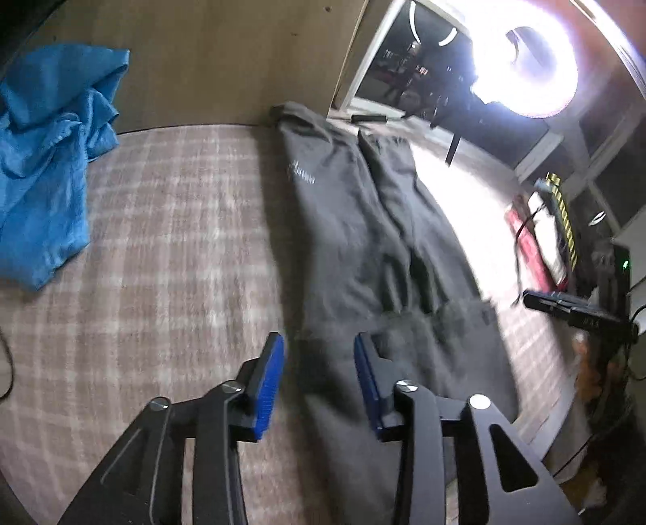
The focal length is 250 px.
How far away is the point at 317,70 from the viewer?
9.91 inches

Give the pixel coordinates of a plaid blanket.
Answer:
(169, 258)

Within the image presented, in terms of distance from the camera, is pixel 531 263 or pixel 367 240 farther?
pixel 531 263

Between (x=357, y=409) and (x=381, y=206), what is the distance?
0.215 metres

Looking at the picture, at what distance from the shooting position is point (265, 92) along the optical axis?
25.4 centimetres

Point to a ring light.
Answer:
(525, 60)

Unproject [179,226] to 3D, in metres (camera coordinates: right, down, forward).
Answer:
(-0.138, -0.044, 0.212)

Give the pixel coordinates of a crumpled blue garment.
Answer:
(44,153)

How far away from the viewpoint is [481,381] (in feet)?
0.722

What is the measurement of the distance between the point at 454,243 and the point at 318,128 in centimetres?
23.8

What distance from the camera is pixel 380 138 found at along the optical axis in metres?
0.359

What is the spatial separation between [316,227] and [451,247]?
18.1cm

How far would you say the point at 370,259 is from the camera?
235mm

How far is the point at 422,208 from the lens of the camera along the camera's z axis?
0.999ft

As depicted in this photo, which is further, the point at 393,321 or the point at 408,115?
the point at 408,115

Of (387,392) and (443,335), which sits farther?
(443,335)

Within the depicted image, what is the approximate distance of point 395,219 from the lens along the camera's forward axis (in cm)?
27.2

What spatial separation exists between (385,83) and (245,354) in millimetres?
564

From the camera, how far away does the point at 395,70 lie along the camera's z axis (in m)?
0.379

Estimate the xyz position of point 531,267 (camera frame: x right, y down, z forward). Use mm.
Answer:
(440, -10, 382)
